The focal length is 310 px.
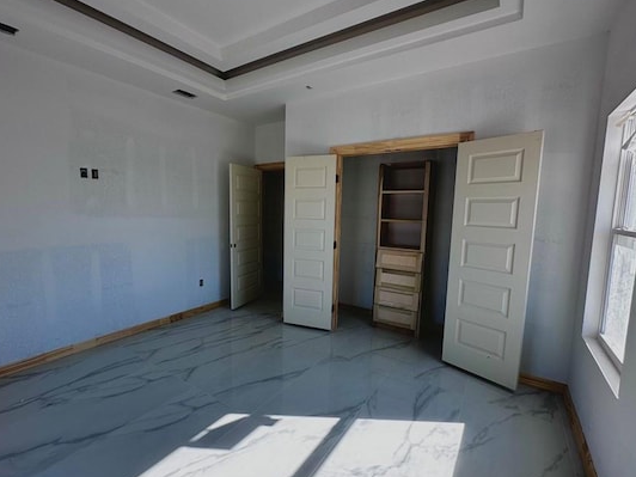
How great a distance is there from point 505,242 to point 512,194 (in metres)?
0.38

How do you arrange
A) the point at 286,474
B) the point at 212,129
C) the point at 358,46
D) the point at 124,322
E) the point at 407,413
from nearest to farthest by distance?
the point at 286,474
the point at 407,413
the point at 358,46
the point at 124,322
the point at 212,129

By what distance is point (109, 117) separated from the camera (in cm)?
315

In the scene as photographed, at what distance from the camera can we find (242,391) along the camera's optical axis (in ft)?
8.14

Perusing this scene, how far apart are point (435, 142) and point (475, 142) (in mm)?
399

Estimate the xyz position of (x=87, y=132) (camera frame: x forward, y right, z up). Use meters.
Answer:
(2.98, -2.30, 1.06)

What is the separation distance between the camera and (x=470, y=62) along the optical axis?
2948 millimetres

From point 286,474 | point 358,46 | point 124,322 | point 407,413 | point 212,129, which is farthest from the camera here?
point 212,129

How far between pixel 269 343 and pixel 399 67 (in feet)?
10.1

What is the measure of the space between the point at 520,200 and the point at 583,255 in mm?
617

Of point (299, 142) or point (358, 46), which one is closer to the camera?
point (358, 46)

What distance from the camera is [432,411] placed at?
2364 millimetres

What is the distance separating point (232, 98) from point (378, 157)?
2.04 metres

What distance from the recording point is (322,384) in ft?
8.75

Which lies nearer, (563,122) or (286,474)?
(286,474)

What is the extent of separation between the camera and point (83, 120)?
2934mm

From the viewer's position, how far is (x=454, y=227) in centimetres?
301

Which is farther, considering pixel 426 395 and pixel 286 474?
pixel 426 395

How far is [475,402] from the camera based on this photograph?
98.7 inches

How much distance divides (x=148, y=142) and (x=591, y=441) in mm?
4492

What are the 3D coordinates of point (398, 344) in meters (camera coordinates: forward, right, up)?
(3.54, 0.87, -1.18)

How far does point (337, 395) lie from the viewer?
252 centimetres

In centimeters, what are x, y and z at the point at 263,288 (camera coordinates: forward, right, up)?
(557, -100, -90)
